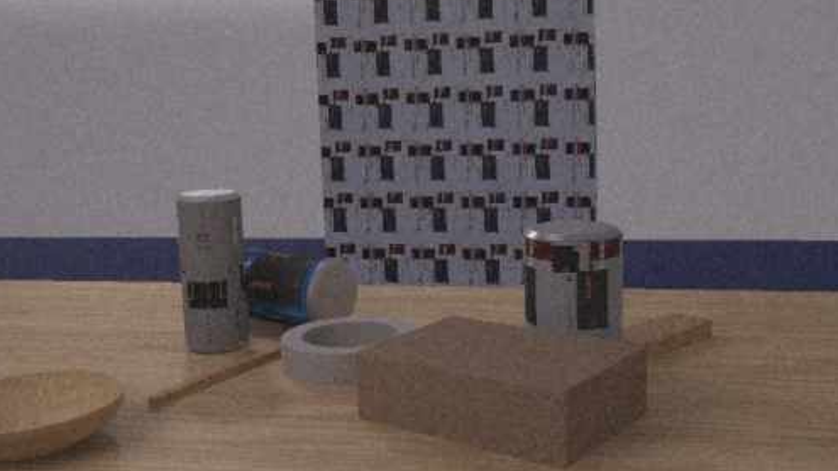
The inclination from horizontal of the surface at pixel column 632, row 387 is 90°.
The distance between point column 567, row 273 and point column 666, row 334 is 131 millimetres.
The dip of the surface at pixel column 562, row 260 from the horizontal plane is 90°.
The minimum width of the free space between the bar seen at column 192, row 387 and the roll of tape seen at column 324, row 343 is 8 millimetres.
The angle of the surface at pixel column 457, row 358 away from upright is 90°.
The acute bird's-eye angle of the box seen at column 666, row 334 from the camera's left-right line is 40°.
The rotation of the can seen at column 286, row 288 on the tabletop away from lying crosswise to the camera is 37°.
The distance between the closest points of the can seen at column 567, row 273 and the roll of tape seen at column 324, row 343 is 87 millimetres.
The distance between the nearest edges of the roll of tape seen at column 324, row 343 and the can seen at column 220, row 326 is 53 millimetres.
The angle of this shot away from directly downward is 80°.
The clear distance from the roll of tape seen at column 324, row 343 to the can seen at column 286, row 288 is 31 millimetres.
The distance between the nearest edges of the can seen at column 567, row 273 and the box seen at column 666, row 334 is 9 millimetres.
